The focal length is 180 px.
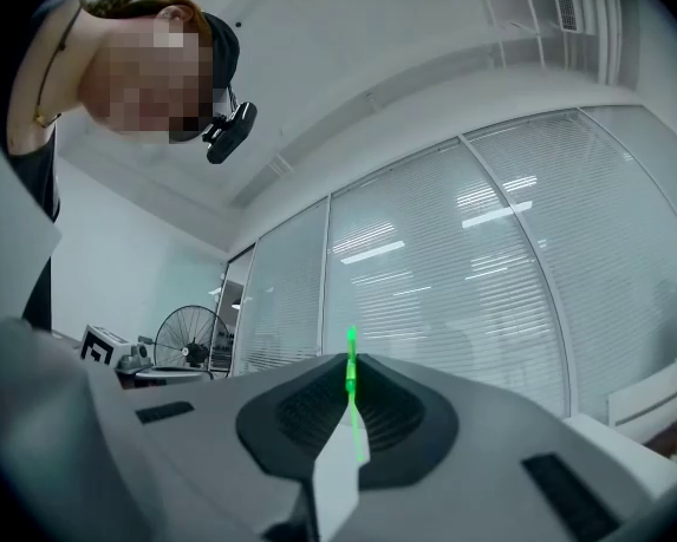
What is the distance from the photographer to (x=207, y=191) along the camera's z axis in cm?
228.7

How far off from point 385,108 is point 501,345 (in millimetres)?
2176

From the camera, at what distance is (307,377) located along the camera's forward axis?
0.076m

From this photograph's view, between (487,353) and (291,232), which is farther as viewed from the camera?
(291,232)

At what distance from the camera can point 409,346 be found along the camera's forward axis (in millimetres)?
677

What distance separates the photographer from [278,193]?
2005mm

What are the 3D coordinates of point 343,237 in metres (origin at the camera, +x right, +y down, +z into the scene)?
(0.029, -0.210, 1.117)

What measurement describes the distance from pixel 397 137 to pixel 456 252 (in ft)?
3.420

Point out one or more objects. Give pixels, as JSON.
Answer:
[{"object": "stick", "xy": [351, 377]}]

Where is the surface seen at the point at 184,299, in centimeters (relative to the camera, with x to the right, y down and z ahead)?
(-188.9, 34.7, 182.9)

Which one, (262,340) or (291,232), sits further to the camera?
(291,232)

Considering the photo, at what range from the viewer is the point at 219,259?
7.326 feet

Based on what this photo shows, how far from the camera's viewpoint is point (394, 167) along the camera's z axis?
1073mm

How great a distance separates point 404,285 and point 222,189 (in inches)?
112.17

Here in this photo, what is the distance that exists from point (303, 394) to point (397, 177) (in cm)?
122.6

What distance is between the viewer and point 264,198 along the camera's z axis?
2.246 metres

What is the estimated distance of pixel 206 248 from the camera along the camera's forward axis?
7.071 ft
